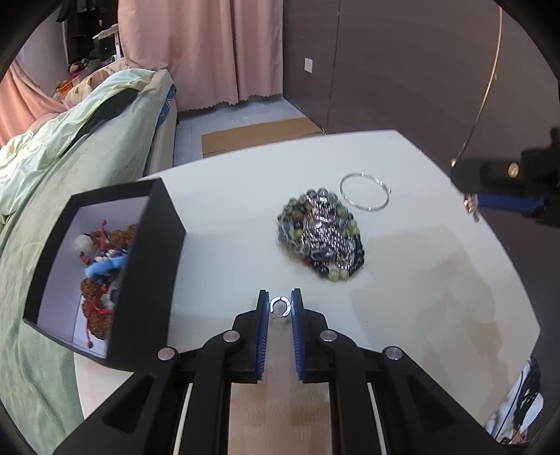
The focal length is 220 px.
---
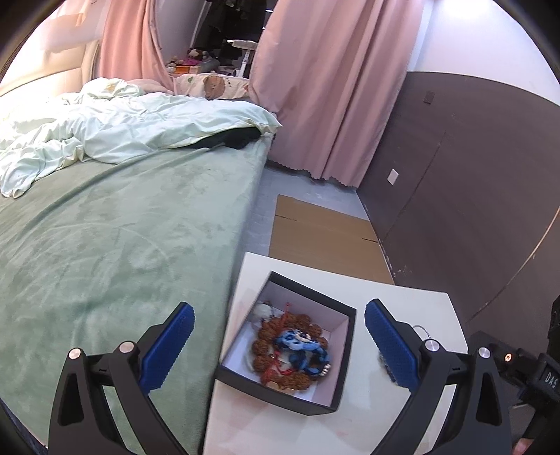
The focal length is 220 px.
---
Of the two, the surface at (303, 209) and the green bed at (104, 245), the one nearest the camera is the green bed at (104, 245).
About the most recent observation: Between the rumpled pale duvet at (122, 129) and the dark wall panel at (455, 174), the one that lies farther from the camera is the dark wall panel.
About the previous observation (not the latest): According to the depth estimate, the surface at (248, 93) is 133 centimeters from the camera.
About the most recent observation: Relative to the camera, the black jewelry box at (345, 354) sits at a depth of 18 centimeters.
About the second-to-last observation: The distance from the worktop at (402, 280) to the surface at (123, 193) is 22 centimeters.
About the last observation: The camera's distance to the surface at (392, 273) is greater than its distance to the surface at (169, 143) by 59 centimeters.
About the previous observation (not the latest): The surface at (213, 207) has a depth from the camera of 19 centimeters.
